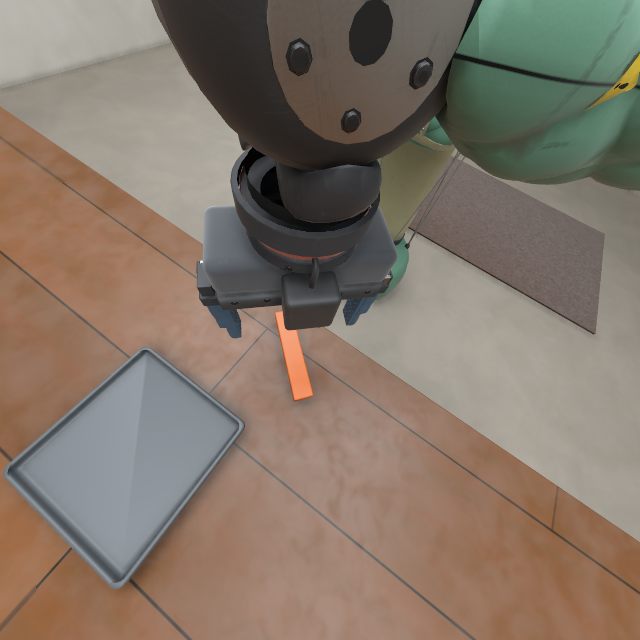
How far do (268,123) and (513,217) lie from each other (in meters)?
2.598

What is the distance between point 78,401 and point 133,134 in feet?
7.830

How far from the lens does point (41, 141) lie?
45.5 centimetres

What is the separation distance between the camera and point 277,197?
0.147 meters

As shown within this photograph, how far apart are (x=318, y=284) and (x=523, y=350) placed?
1.794 meters

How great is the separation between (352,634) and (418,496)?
0.140 m

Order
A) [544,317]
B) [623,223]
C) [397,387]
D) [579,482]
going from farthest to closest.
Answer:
[623,223] > [544,317] > [579,482] > [397,387]

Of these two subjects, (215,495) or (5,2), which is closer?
(215,495)

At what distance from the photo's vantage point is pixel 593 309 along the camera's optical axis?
1627 millimetres

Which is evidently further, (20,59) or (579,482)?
(20,59)

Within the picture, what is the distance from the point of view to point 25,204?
0.390 metres

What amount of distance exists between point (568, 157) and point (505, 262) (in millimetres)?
2088

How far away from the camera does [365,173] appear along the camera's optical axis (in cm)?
7.3

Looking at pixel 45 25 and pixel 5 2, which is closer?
pixel 5 2

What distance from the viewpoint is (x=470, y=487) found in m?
0.301

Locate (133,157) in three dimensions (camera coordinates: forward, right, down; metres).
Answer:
(1.681, -1.317, -1.147)

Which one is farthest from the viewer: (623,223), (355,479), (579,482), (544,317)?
(623,223)

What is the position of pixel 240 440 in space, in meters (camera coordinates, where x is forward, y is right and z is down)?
(0.289, -0.096, 0.146)

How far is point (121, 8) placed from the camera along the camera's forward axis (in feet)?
6.782

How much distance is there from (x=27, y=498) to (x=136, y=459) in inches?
3.54

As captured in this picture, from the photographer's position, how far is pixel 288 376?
0.321 meters

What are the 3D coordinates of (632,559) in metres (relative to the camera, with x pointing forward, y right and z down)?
(0.291, 0.382, 0.293)

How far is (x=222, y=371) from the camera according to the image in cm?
32.0
